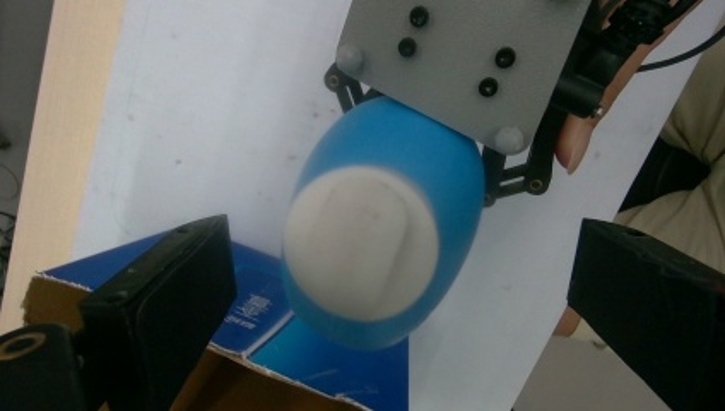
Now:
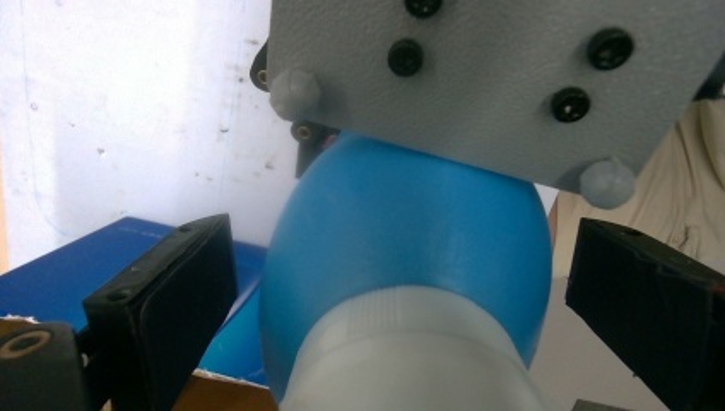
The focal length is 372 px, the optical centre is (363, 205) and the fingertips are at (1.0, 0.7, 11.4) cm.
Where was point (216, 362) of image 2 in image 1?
[273, 360]
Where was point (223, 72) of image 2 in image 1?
[301, 107]
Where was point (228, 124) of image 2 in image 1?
[296, 152]
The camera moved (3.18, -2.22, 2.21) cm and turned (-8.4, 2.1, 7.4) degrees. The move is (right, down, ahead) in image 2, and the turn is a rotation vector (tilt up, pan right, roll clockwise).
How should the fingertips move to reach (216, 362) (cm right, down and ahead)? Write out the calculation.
Match in image 1: (273, 360)
Lens distortion: small
With the camera's turn undone = (273, 360) rotated by (8.4, -2.1, -7.4) degrees = (280, 311)
Parallax in x = 280 - 216 = 64 px
Pixels from centre = 280 - 363 = -83 px
Depth = (focal length * move right - pixels from centre * move ahead) / parallax = (372 * 3.18 - (-83) * 2.21) / 64 = (1182.96 - (-183.43)) / 64 = 1366.39 / 64 = 21.3 cm
Right of the camera = (x - centre x) * depth / focal length = (216 - 363) * 21.3 / 372 = -8.4 cm
Down from the camera = (y - centre y) * depth / focal length = (362 - 205) * 21.3 / 372 = 9.0 cm
From the fingertips = (right, down, depth) - fingertips = (-8.4, 9.0, 21.3) - (1.0, 0.7, 11.4) = (-9.4, 8.3, 9.9) cm
Between the fingers? no
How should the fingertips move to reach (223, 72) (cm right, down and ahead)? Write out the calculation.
Match in image 1: (301, 107)
Lens distortion: small
With the camera's turn undone = (301, 107) rotated by (8.4, -2.1, -7.4) degrees = (267, 55)
Parallax in x = 267 - 223 = 44 px
Pixels from centre = 267 - 363 = -96 px
Depth = (focal length * move right - pixels from centre * move ahead) / parallax = (372 * 3.18 - (-96) * 2.21) / 44 = (1182.96 - (-212.16)) / 44 = 1395.12 / 44 = 31.7 cm
Right of the camera = (x - centre x) * depth / focal length = (223 - 363) * 31.7 / 372 = -11.9 cm
Down from the camera = (y - centre y) * depth / focal length = (72 - 205) * 31.7 / 372 = -11.3 cm
From the fingertips = (right, down, depth) - fingertips = (-11.9, -11.3, 31.7) - (1.0, 0.7, 11.4) = (-12.9, -12.0, 20.3) cm
Between the fingers? no
